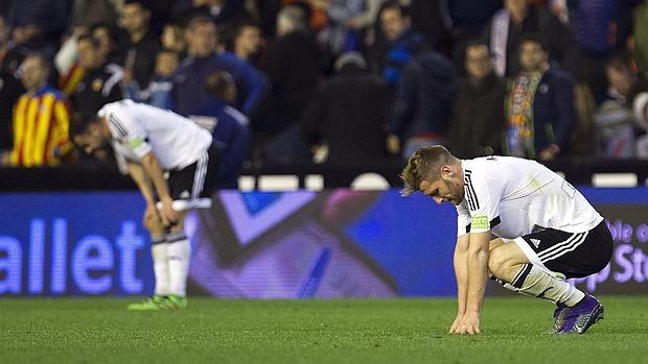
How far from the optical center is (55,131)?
18.3m

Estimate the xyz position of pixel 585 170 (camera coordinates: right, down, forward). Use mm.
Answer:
(2706, -119, 16344)

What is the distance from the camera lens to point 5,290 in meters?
16.9

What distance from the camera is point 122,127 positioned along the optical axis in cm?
1367

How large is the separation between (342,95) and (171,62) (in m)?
2.23

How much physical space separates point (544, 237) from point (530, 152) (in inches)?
261

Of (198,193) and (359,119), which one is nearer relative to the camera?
(198,193)

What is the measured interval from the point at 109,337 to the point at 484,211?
259cm

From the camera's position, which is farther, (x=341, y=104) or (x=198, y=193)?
(x=341, y=104)

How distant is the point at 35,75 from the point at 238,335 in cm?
839

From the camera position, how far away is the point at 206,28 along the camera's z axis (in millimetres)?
17562

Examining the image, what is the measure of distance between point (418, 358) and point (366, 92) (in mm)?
9548

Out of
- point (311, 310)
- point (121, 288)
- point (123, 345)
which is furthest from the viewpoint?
point (121, 288)

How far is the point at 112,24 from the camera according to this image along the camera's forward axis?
67.5ft

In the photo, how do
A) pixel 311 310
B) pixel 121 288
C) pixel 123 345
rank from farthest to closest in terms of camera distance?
pixel 121 288
pixel 311 310
pixel 123 345

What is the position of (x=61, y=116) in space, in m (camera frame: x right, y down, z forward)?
(-3.03, -0.76, 18.22)

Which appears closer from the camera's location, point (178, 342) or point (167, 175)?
point (178, 342)

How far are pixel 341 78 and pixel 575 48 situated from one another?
3.03 metres

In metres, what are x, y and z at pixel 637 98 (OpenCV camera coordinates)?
(3.53, -0.94, 17.84)

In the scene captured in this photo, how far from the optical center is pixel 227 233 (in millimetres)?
16672

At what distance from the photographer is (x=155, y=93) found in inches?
727

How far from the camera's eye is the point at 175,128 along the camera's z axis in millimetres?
14273

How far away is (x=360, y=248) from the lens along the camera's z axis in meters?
16.4
